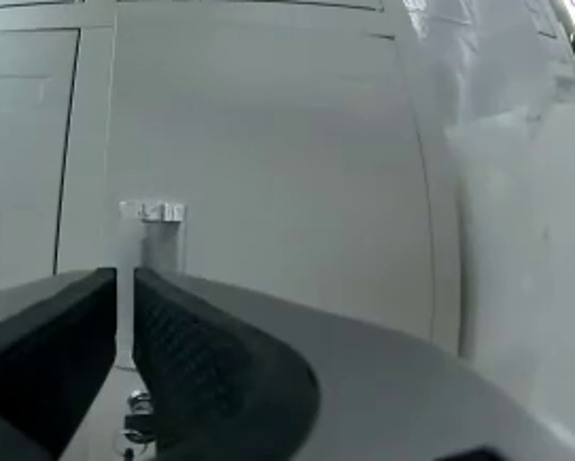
Q: Camera-to-point at 363,258 range in cm? Digits only.
A: 25.9
Q: The point at 185,15 and the point at 397,83: distance in cm? Digits only.
A: 19.4
Q: Tell me how far into the scene the point at 406,243 sits, measured from the camera. Use cm. Digits only.
A: 27.6
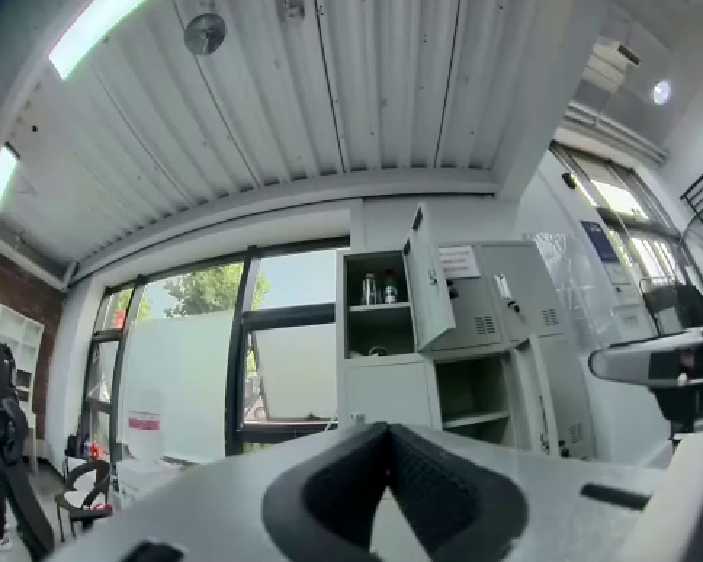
Q: Camera-to-point at 426,218 range in cm? Digits only.
A: 61.5
Q: The point at 426,218 and the point at 230,299: distance in cm? Digits only.
A: 180.9
Q: Tell me how far into the scene the point at 522,357 sits, measured from the camera. Use cm. Digits only.
A: 45.4
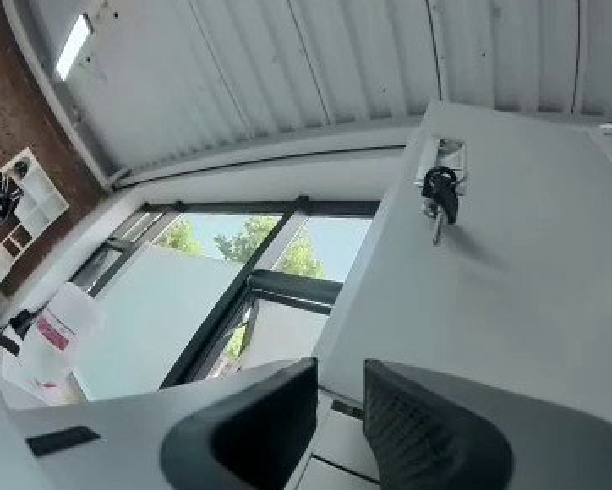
Q: Camera-to-point at 161,151 range in cm? Digits only.
A: 266.3
Q: The point at 274,186 and the point at 158,288: distance in cm? Digits only.
A: 111.4
Q: Tell me how far into the scene the point at 200,239 sits, measured from the camera. Use cm. Digits only.
A: 207.9
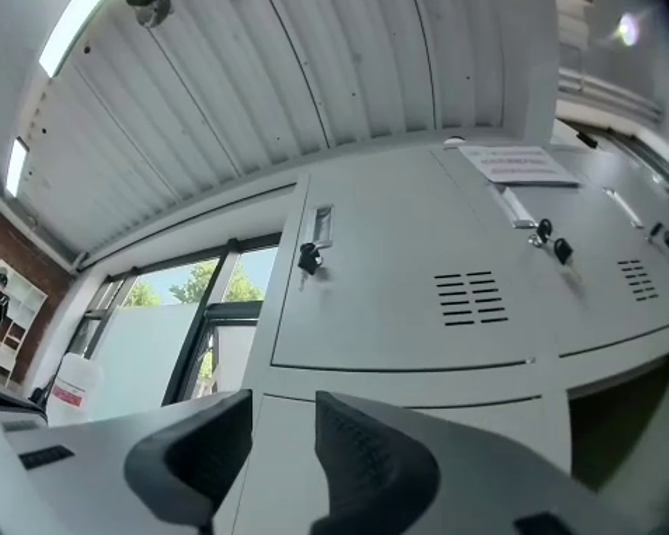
Q: Camera-to-point at 347,222 range in cm? Digits only.
A: 32.2
Q: The point at 142,246 and the point at 418,318: distance in cm? Digits only.
A: 255.1
Q: Tell me how far into the scene the point at 275,201 sits, measured from the camera. Use cm. Digits only.
A: 137.6
